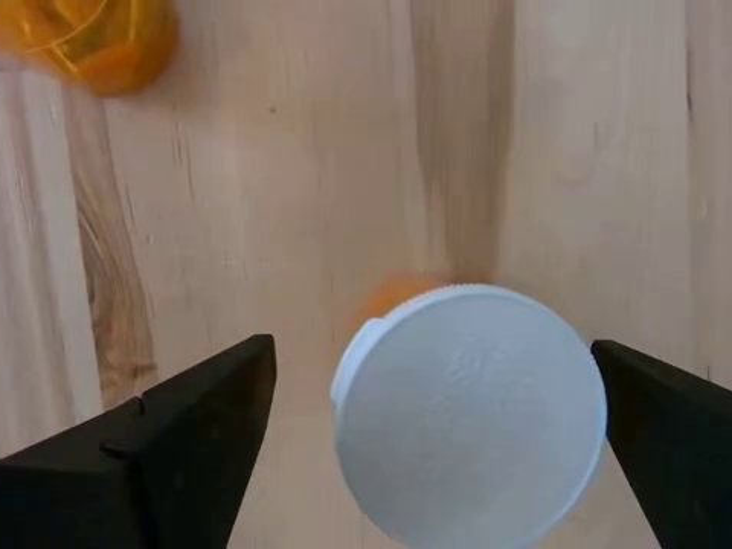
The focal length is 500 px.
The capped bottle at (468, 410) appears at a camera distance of 7.7 centimeters.
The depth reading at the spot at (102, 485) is 5.4 centimeters.
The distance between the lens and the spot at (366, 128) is 13.7 centimeters.
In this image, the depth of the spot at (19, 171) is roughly 13.5 centimeters.
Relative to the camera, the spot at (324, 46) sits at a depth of 13.5 centimeters.
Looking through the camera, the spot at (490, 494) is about 7.8 centimeters away.
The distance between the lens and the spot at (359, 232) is 13.9 centimeters.
